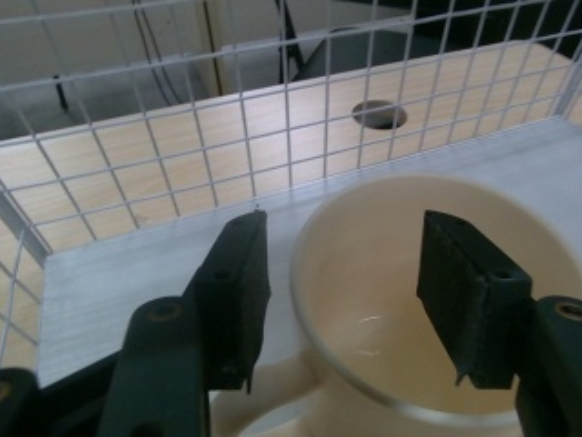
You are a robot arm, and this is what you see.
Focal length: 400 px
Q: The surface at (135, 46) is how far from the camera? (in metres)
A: Somewhere near 1.591 m.
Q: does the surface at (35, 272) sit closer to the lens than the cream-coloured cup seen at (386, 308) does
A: no
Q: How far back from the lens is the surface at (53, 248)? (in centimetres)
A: The surface at (53, 248) sits about 25.5 cm away.
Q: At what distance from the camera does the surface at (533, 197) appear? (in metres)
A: It's about 0.253 m away.
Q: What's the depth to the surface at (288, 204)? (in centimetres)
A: Close to 25.7 cm.
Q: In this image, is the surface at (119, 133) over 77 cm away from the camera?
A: no
